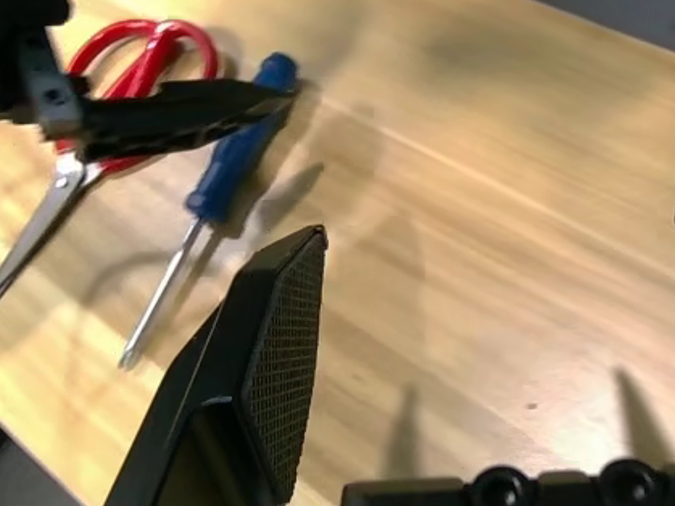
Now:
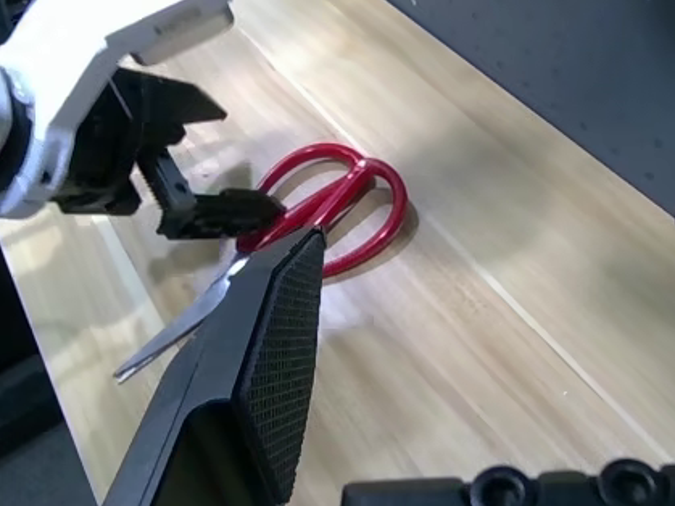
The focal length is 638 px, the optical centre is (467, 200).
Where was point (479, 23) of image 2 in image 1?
out of view
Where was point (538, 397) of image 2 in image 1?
[394, 188]
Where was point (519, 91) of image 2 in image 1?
out of view
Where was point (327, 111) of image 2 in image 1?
out of view
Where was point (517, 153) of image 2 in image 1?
out of view
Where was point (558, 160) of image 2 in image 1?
out of view
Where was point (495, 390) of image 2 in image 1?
[352, 196]
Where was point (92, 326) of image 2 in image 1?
out of view
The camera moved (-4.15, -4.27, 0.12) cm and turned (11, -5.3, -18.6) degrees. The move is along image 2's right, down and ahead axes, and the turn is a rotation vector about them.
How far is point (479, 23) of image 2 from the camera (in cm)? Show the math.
Same point in image 1: out of view, so can't triangulate
Depth by eye ≈ 37.0 cm
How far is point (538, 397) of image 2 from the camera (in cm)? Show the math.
Same point in image 1: (394, 188)
Lens distortion: small
With the camera's turn undone = (394, 188) rotated by (-11, 5.3, 18.6) degrees = (440, 296)
Shift in y = 296 - 397 = -101 px
Pixels from centre = 296 - 200 = 96 px
Depth = (focal length × move down - pixels from centre × move ahead) / shift = (638 × (-4.27) - 96 × 0.12) / (-101) = (-2724.26 - 11.52) / (-101) = -2735.78 / (-101) = 27.1 cm
